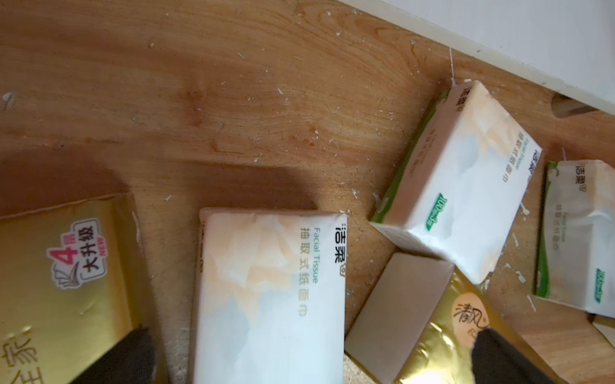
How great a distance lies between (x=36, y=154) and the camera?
7.51 inches

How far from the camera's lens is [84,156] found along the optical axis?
7.85 inches

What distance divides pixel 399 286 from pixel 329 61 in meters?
0.175

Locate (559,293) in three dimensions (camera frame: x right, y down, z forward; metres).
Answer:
(0.235, 0.087, 0.309)

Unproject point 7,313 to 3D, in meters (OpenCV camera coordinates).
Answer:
(-0.116, 0.043, 0.129)

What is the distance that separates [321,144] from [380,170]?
0.057 meters

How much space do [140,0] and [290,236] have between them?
181 mm

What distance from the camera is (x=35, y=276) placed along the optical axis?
133mm

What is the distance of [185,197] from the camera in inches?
8.68

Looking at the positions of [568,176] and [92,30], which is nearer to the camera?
[92,30]

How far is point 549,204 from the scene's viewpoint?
0.333 m

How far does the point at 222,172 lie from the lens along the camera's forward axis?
22.9cm

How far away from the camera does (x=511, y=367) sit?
0.080m

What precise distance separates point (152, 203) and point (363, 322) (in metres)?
0.173

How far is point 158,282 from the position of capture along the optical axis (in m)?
0.215

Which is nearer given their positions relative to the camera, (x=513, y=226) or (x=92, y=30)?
(x=92, y=30)

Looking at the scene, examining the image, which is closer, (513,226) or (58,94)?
(58,94)

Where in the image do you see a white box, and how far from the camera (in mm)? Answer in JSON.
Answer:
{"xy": [266, 331], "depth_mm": 185}
